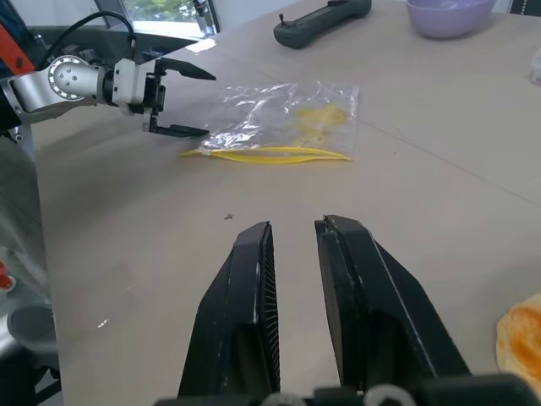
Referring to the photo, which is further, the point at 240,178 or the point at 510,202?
the point at 240,178

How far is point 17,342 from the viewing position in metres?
0.38

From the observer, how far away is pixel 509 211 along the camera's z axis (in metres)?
0.25

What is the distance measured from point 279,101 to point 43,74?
29.4 cm

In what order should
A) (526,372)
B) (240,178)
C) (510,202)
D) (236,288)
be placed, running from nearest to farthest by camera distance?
1. (236,288)
2. (526,372)
3. (510,202)
4. (240,178)

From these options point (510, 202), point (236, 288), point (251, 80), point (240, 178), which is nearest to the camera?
point (236, 288)

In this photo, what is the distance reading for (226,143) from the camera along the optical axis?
1.362 feet

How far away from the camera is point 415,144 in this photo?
33.4 cm

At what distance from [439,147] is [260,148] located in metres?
0.19

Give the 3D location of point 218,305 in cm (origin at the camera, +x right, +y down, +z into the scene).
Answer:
(-0.9, 2.0, 6.4)

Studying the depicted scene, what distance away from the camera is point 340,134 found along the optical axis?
0.37 metres

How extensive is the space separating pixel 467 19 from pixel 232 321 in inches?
22.27

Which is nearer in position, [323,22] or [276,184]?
[276,184]

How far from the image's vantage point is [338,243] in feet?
0.25

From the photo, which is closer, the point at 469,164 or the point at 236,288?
the point at 236,288

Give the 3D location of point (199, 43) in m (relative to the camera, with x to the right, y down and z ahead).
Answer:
(-0.154, -0.354, 0.750)

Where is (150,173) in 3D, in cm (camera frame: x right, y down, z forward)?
(-14.1, -3.2, 40.4)

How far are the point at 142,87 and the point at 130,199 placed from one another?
13.7 centimetres

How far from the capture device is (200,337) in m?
0.06

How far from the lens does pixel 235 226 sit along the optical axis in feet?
1.01

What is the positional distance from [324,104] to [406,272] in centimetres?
38.3

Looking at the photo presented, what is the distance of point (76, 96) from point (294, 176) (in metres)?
0.29

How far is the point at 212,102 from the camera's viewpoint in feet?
1.63
